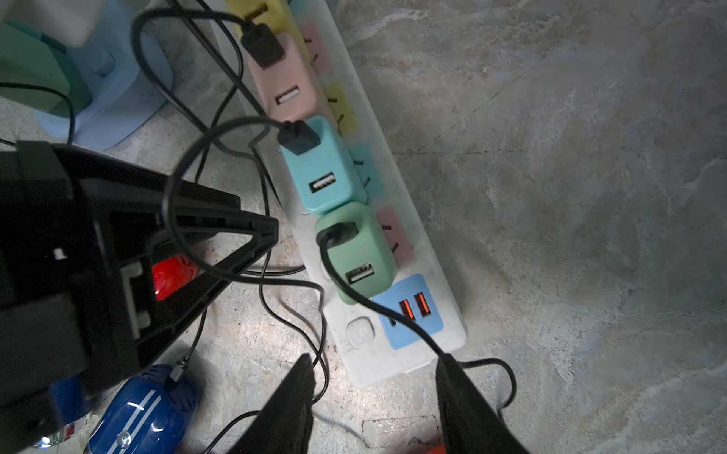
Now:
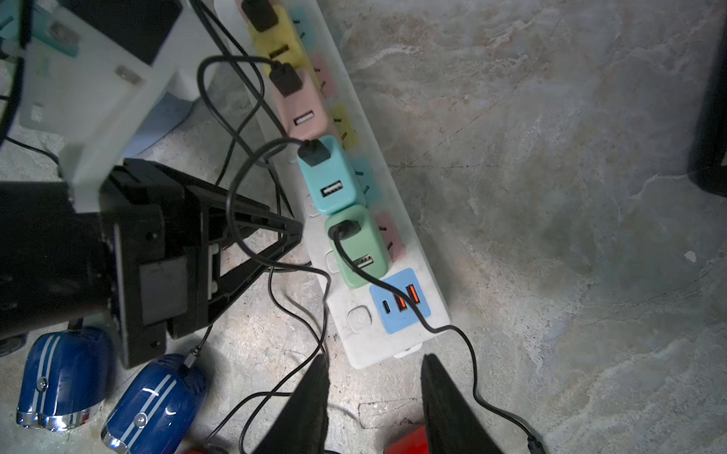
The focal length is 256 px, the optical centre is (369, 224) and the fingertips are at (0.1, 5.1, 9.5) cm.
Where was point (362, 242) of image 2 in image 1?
[358, 248]
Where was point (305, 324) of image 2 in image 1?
[302, 334]
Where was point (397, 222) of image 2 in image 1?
[403, 220]
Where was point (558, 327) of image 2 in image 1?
[592, 338]
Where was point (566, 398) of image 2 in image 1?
[600, 420]
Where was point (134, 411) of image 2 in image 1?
[116, 429]
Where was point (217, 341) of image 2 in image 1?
[207, 350]
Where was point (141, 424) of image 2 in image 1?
[125, 443]
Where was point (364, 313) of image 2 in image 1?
[365, 326]
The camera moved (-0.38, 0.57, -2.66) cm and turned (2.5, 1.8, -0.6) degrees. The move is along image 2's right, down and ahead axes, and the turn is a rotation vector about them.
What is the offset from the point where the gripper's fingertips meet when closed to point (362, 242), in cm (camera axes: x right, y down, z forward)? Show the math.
Match in image 1: (358, 248)
Lens distortion: small
Without the rotation = (358, 248) rotated by (-2.5, -1.8, 0.6) degrees = (350, 259)
Disparity in y = 259 - 242 = 17 px
Pixels from centre = 259 - 224 = 35 px
Depth = (focal length × move down - pixels from centre × move ahead) / disparity = (256 × 0.57 - 35 × (-2.66)) / 17 = (145.92 - (-93.1)) / 17 = 239.02 / 17 = 14.1 cm
Right of the camera = (x - centre x) × depth / focal length = (362 - 369) × 14.1 / 256 = -0.4 cm
Down from the camera = (y - centre y) × depth / focal length = (242 - 224) × 14.1 / 256 = 1.0 cm
From the fingertips = (right, down, depth) - fingertips = (-0.4, 1.0, 14.1) - (0.1, 5.1, 9.5) = (-0.5, -4.1, 4.6) cm
Between the fingers? no
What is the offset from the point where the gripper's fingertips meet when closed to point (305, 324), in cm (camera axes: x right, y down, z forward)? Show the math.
Match in image 1: (302, 334)
Lens distortion: small
Without the rotation = (302, 334) rotated by (-2.5, -1.8, 0.6) degrees = (291, 348)
Disparity in y = 348 - 324 = 24 px
Pixels from centre = 348 - 224 = 124 px
Depth = (focal length × move down - pixels from centre × move ahead) / disparity = (256 × 0.57 - 124 × (-2.66)) / 24 = (145.92 - (-329.84)) / 24 = 475.76 / 24 = 19.8 cm
Right of the camera ≈ -5.0 cm
Down from the camera ≈ 7.3 cm
From the fingertips = (right, down, depth) - fingertips = (-5.0, 7.3, 19.8) - (0.1, 5.1, 9.5) = (-5.1, 2.2, 10.3) cm
Between the fingers? no
